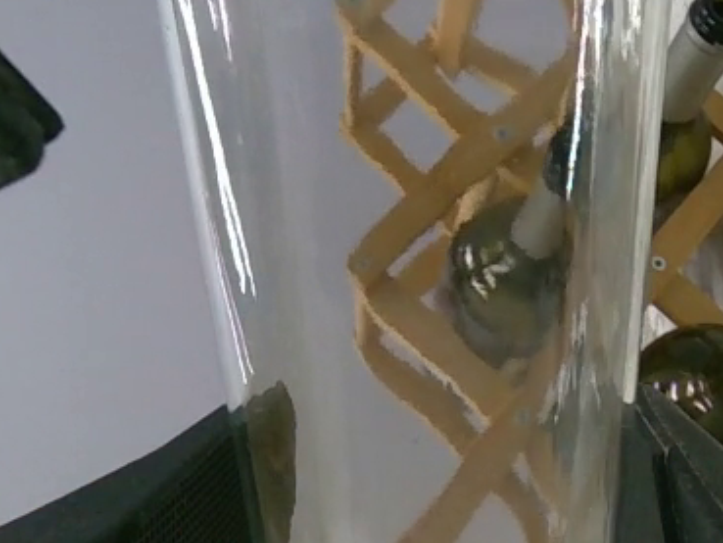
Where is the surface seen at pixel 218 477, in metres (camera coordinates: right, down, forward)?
(-0.018, 0.026, 0.110)

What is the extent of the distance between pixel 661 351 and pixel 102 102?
535 mm

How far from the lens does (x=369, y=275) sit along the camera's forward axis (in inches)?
4.23

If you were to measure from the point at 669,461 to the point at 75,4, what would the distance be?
764 mm

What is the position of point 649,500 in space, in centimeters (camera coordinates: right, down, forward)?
(3.6, 2.8, 10.0)

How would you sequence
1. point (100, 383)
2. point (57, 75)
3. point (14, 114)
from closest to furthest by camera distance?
1. point (14, 114)
2. point (100, 383)
3. point (57, 75)

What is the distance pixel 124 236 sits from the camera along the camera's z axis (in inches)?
27.37

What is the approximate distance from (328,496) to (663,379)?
0.27 m

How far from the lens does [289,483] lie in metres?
0.12

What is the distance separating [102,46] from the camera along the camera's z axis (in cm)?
75.4

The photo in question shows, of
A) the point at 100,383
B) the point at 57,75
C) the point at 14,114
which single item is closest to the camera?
the point at 14,114

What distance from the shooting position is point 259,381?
0.11 meters

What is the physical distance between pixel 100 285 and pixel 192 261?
0.228 ft

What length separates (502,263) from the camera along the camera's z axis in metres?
0.11

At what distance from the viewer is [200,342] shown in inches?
26.28

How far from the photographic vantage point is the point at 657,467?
0.328 feet

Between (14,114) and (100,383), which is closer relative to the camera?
(14,114)

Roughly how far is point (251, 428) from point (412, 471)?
0.081 feet

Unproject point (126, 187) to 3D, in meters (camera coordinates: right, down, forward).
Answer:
(-0.183, -0.066, 0.710)

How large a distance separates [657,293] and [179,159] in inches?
17.44

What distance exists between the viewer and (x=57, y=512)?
96 mm

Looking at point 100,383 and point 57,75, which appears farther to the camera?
point 57,75
